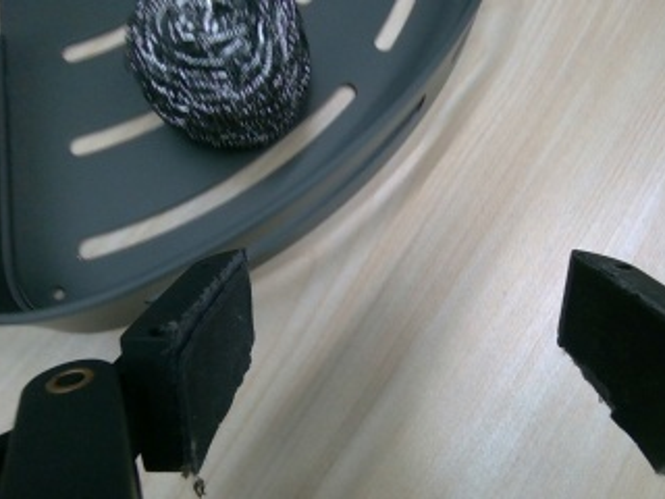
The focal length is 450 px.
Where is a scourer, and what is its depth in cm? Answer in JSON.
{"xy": [217, 50], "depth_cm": 13.5}
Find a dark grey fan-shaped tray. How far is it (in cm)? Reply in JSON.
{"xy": [32, 198], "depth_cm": 16.2}
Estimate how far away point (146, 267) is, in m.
0.16
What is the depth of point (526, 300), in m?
0.17
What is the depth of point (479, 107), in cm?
18.4
